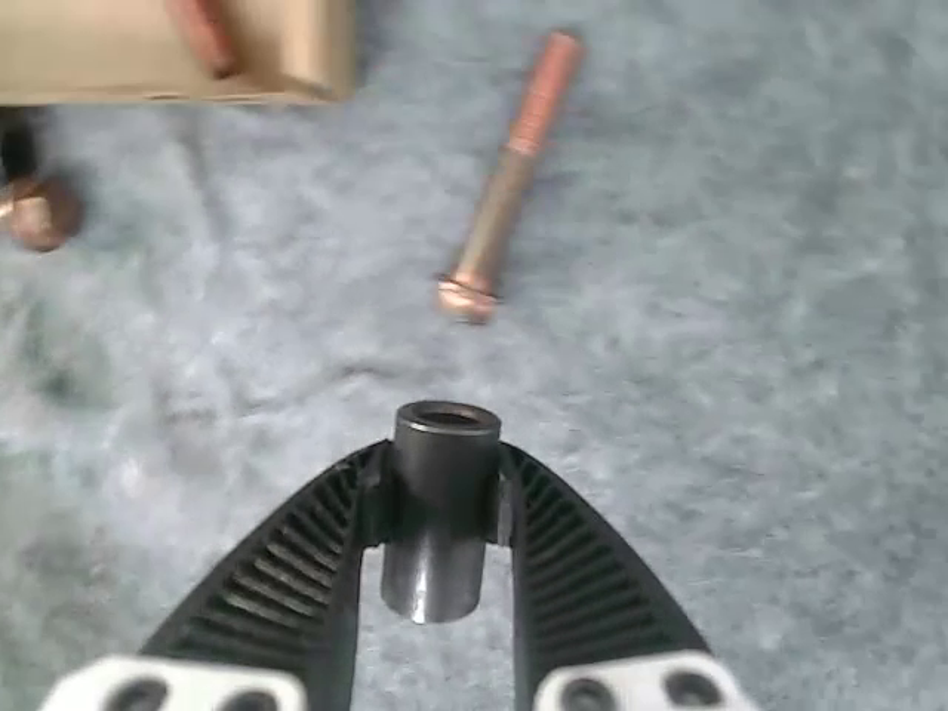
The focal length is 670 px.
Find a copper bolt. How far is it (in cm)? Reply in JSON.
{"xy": [511, 178], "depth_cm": 17.8}
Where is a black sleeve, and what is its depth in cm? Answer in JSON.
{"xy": [440, 519], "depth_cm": 11.5}
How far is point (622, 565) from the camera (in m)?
0.10
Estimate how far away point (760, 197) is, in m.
0.17
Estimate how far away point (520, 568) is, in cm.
9.7
